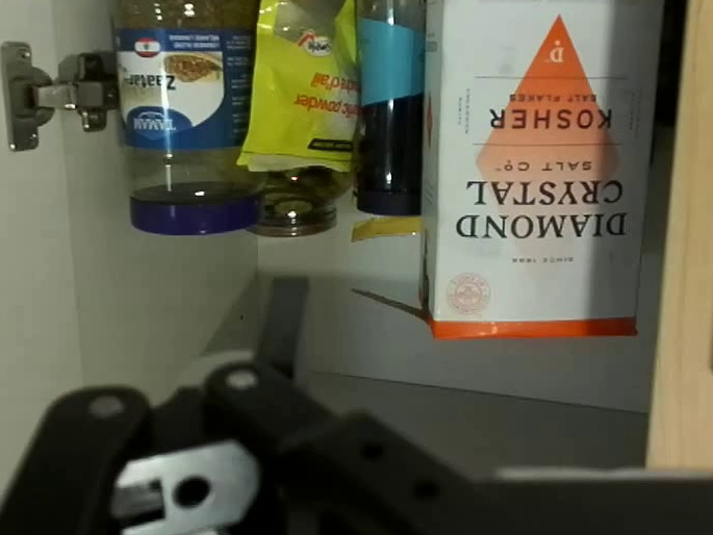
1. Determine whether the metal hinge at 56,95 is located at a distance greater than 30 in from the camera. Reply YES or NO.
NO
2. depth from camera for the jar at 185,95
18.8 in
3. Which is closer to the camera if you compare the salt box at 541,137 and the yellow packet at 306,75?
the salt box
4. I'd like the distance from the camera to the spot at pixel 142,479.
4.2 in
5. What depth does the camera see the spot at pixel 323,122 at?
20.8 in
